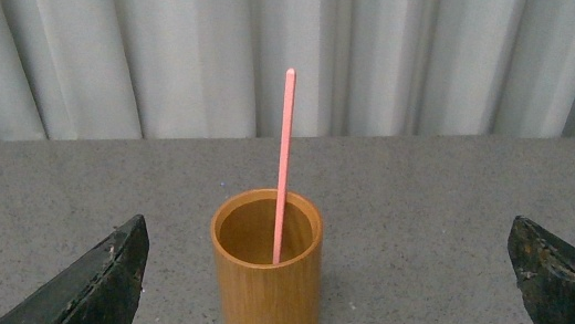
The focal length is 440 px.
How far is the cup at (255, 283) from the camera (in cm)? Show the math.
Real size ≈ 7.1 cm
Edges: (219, 283), (319, 283)
Apparent size = 319 − 219 = 100 px
Depth = focal length × real size ÷ apparent size = 440 × 7.1 ÷ 100 = 31.2 cm
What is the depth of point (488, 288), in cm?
42.3
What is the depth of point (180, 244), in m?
0.474
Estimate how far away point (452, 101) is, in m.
0.671
